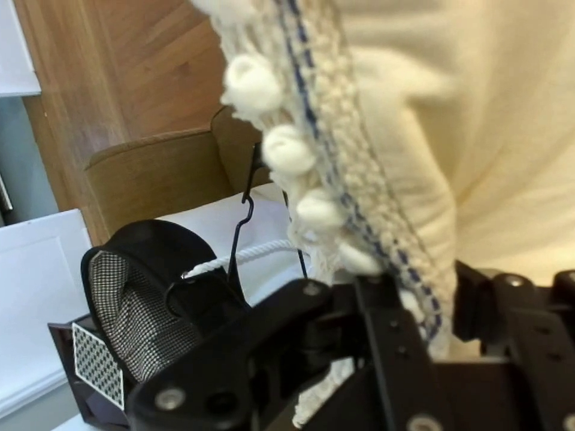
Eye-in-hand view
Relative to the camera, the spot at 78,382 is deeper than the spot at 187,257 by 105.7 cm.
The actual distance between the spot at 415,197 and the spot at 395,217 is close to 0.8 cm.
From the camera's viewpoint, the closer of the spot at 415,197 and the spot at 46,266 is the spot at 415,197.
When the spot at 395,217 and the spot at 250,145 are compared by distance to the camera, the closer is the spot at 395,217.
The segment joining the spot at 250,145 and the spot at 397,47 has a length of 102.7 cm.
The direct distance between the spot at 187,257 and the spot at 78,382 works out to 137.7 cm.
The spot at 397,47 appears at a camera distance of 11.0 cm.
